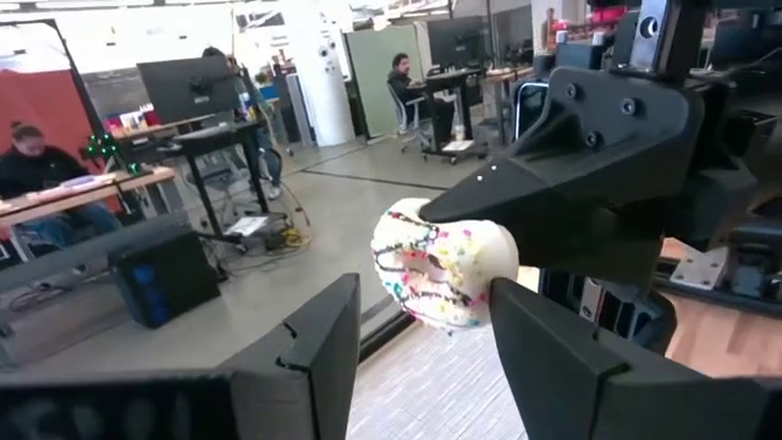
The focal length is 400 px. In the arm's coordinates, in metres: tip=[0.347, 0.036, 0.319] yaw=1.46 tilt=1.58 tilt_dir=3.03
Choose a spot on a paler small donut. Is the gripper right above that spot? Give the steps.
Paler small donut: pixel (441, 260)
Spot straight below the gripper: (431, 295)
Gap right in the image ≈ 0.004 m
Gap up in the image ≈ 0.003 m
Image right, in the arm's axes = (cos(yaw), sin(yaw)) = (cos(1.46), sin(1.46)) = (0.111, 0.994)
Image up, in the arm's axes = (-sin(yaw), cos(yaw)) = (-0.994, 0.111)
Move = gap right · image right + gap up · image up = 0.004 · (0.111, 0.994) + 0.003 · (-0.994, 0.111) = (-0.003, 0.004) m
Goal = tip + move = (0.347, 0.036) + (-0.003, 0.004) = (0.344, 0.040) m
Distance to move = √((-0.003)² + 0.004²) = 0.005 m
Lined up (within 0.02 m)? 0.005 < 0.02, so yes
